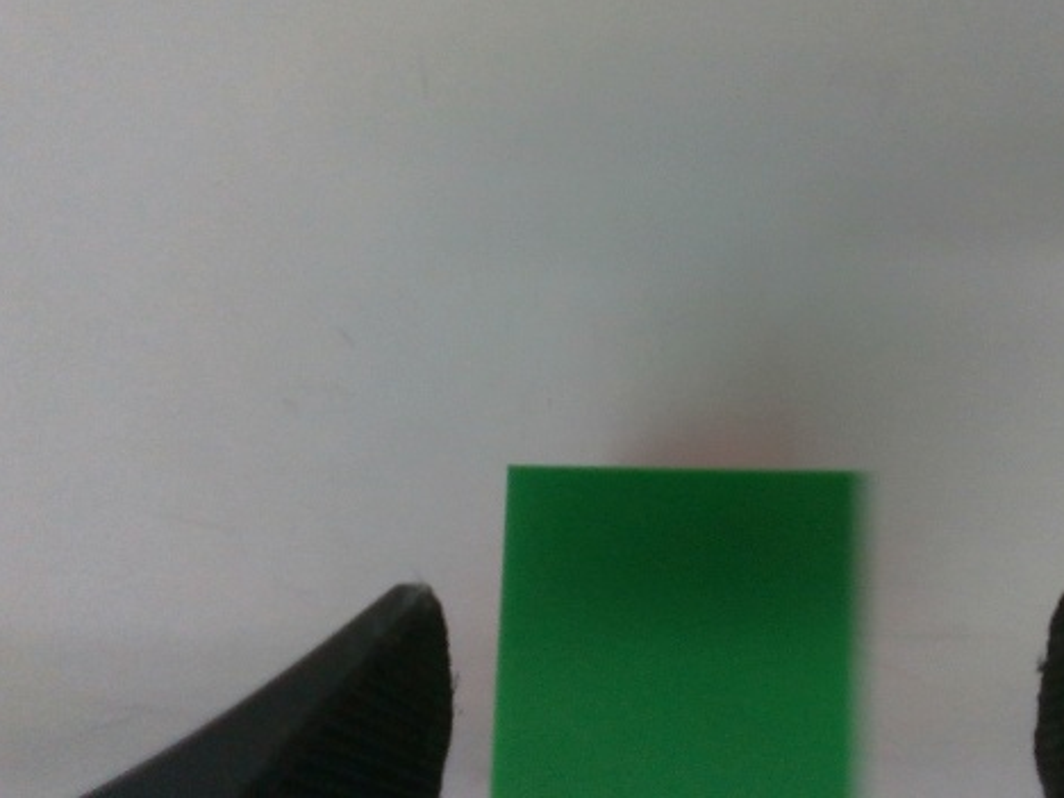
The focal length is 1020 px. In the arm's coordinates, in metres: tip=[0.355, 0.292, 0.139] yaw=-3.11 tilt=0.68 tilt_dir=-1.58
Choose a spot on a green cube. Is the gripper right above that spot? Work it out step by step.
Green cube: at (678, 628)
Going straight down, the gripper lands at: (726, 682)
Offset right in the picture ≈ -0.007 m
Offset up in the picture ≈ 0.006 m
Picture right, in the arm's axes = (cos(yaw), sin(yaw)) = (cos(-3.11), sin(-3.11)) = (-1.000, -0.032)
Picture up, in the arm's axes = (-sin(yaw), cos(yaw)) = (0.032, -1.000)
Move = offset right × picture right + offset up × picture up = -0.007 × (-1.000, -0.032) + 0.006 × (0.032, -1.000) = (0.007, -0.006) m
Goal = tip + move = (0.355, 0.292) + (0.007, -0.006) = (0.362, 0.286) m
Distance to move = √(0.007² + (-0.006)²) = 0.009 m
Lined up (within 0.02 m)? 0.009 < 0.02, so yes
